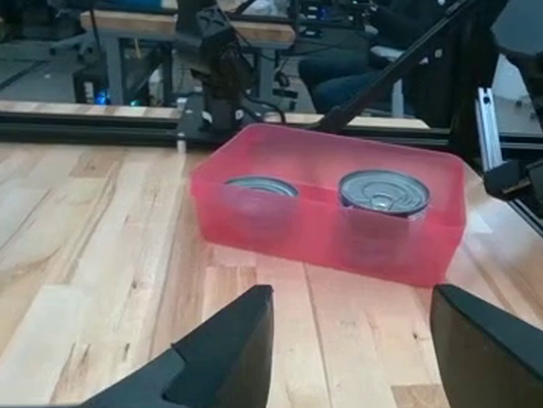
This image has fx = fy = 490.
the point at (41, 204) camera range (mm): 545
the point at (105, 376) distance to camera (mm): 332
the point at (443, 41) to the point at (221, 78) dist (mm): 306
